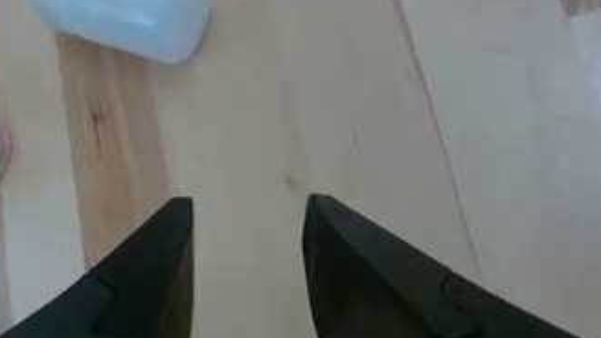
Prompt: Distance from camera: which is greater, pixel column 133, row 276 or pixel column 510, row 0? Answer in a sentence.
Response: The more distant is pixel column 510, row 0.

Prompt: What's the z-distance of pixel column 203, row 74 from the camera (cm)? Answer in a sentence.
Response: That's 21.6cm.

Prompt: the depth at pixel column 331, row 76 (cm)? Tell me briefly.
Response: Maybe 20.5cm.

